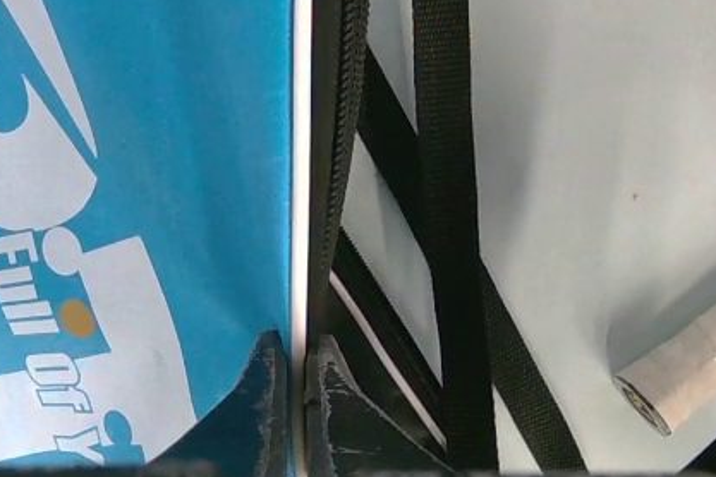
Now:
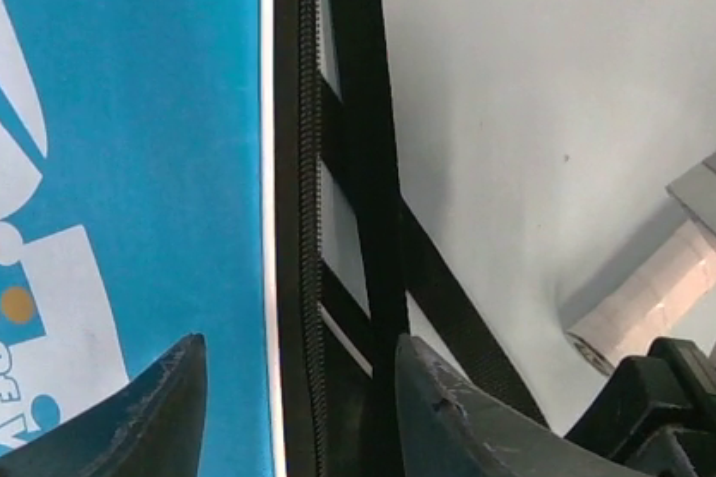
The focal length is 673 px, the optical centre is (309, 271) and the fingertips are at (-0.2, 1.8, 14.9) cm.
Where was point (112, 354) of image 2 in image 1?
[179, 378]
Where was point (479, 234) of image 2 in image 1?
[539, 270]
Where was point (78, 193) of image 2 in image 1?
[131, 199]
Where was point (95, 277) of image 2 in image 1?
[156, 293]
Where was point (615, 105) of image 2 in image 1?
[692, 147]
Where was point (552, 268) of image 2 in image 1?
[606, 311]
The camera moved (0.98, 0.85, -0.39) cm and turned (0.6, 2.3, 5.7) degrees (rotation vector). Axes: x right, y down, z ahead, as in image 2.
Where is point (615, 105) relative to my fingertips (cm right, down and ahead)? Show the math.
In image 1: (692, 147)
Lens distortion: small
Corrected for the turn = (692, 147) rotated by (-0.6, -2.3, -5.7) degrees = (643, 122)
Parallax in x = 643 − 615 = 28 px
Pixels from centre = 643 − 309 = 334 px
Depth = (focal length × move right − pixels from centre × move ahead) / parallax = (673 × 0.98 − 334 × (-0.39)) / 28 = (659.54 − (-130.26)) / 28 = 789.8 / 28 = 28.2 cm
Right of the camera = (x − centre x) × depth / focal length = (615 − 309) × 28.2 / 673 = 12.8 cm
Down from the camera = (y − centre y) × depth / focal length = (105 − 271) × 28.2 / 673 = -7.0 cm
From the fingertips = (right, down, depth) − fingertips = (12.8, -7.0, 28.2) − (-0.2, 1.8, 14.9) = (13.0, -8.8, 13.3) cm
Would closing now pinch that exact spot? no
